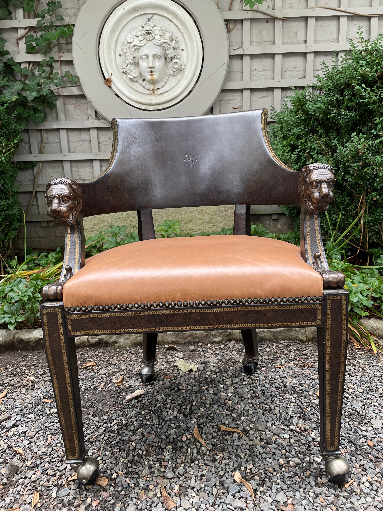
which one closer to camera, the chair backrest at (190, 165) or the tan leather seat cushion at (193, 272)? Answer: tan leather seat cushion
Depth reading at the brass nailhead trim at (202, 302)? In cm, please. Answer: 87.0
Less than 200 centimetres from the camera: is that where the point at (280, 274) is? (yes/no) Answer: yes
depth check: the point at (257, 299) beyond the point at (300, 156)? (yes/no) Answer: no
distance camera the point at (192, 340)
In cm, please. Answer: 165.3
